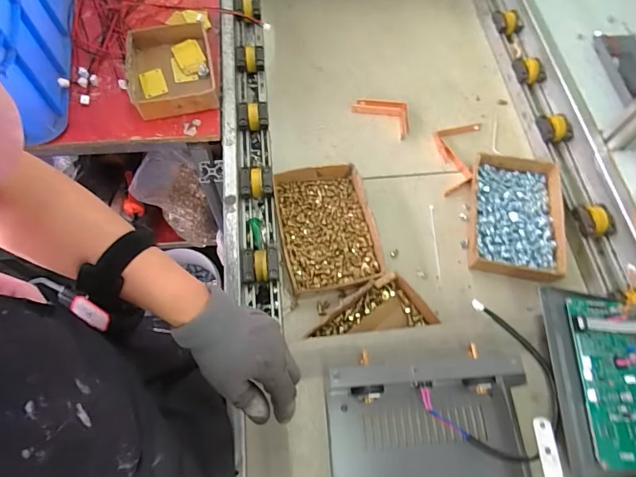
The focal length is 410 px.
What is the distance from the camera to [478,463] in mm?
494

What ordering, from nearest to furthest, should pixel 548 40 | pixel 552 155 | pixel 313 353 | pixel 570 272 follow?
pixel 313 353 < pixel 570 272 < pixel 552 155 < pixel 548 40

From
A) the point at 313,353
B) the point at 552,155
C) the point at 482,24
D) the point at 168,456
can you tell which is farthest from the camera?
the point at 482,24

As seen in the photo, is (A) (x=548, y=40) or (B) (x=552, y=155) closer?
(B) (x=552, y=155)

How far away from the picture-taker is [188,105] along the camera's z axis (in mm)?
701

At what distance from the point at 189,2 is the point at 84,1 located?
0.196 meters

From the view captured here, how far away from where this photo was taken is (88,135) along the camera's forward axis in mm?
692

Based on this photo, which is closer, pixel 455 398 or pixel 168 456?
pixel 168 456

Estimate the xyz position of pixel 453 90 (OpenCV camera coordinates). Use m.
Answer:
(0.288, -0.315, 0.862)

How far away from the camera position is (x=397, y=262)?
69.5cm

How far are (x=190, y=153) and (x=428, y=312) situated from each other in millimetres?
609

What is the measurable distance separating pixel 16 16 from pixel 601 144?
37.48 inches

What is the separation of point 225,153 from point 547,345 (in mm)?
561

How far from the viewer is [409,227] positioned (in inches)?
28.64

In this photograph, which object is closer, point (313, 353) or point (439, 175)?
point (313, 353)

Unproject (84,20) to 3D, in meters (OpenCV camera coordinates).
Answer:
(-0.452, -0.423, 0.797)

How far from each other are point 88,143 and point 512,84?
0.827 meters

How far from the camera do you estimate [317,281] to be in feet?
2.092

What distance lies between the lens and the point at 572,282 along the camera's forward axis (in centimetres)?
63.3

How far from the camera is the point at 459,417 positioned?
51.7 centimetres

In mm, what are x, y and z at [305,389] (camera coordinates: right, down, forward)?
(-15, 190, 524)

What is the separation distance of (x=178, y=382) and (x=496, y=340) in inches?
16.19

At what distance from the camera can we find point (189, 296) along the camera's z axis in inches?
14.30
